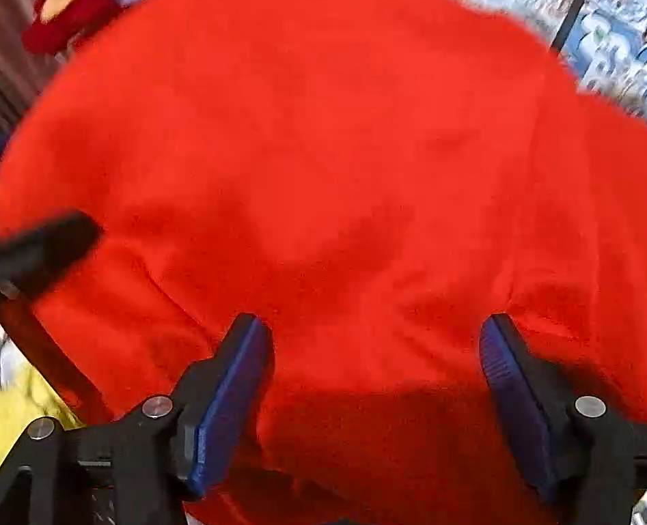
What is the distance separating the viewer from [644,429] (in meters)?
0.06

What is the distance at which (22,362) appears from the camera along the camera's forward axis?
256 mm

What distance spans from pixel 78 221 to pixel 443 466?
122 millimetres

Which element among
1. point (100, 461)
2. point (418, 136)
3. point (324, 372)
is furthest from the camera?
point (418, 136)

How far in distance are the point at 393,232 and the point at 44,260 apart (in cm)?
10.6

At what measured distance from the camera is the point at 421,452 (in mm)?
90

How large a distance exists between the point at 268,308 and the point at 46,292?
0.246 feet

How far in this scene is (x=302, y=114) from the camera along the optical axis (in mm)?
133

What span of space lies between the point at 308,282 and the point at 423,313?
31 millimetres

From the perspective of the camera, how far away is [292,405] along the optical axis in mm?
97

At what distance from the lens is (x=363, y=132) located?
0.13 meters

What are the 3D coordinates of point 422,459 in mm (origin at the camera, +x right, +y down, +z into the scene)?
(22, 47, 90)

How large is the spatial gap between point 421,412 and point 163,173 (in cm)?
10.2

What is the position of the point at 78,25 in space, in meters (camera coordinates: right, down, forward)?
(-0.551, -0.489, 0.692)

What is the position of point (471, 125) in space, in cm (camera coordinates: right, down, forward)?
(4.7, -4.4, 12.4)

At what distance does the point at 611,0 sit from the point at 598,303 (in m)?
0.29

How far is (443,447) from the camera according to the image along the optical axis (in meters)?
0.09

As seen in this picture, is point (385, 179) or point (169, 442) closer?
point (169, 442)

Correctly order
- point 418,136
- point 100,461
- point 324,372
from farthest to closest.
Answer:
point 418,136, point 324,372, point 100,461

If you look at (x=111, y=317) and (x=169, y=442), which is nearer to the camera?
(x=169, y=442)

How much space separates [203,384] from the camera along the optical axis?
7.9 centimetres

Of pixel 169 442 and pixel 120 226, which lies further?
pixel 120 226

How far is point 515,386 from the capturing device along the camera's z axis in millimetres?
79
